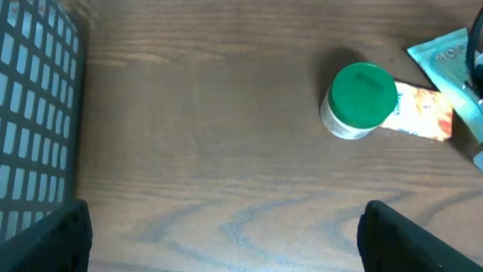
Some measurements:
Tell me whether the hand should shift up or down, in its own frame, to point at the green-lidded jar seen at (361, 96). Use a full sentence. For pointing at the green-lidded jar seen at (361, 96), the required vertical shift in the tool frame is down.
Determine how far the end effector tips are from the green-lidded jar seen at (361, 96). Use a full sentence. The Euclidean distance from the gripper fingertips to the green-lidded jar seen at (361, 96) is 30.8 cm.
